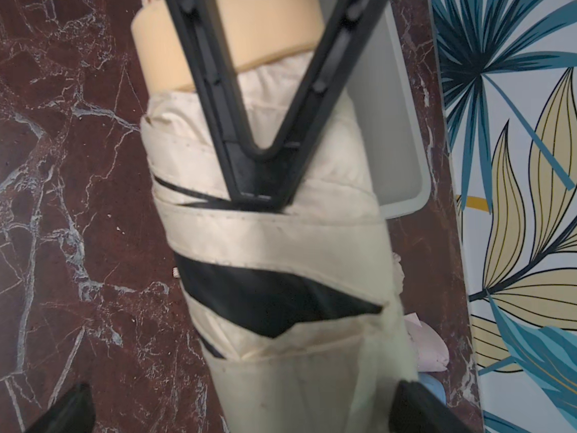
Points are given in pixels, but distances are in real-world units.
Report the point-to-point distance between pixel (505,326) and pixel (278,201).
Answer:
approx. 630 millimeters
For this image, determine the depth of pixel (527,106).
Answer:
approx. 567 millimeters
Would you say pixel (108,264) or pixel (505,326) is farther from the camera?
Answer:
pixel (505,326)
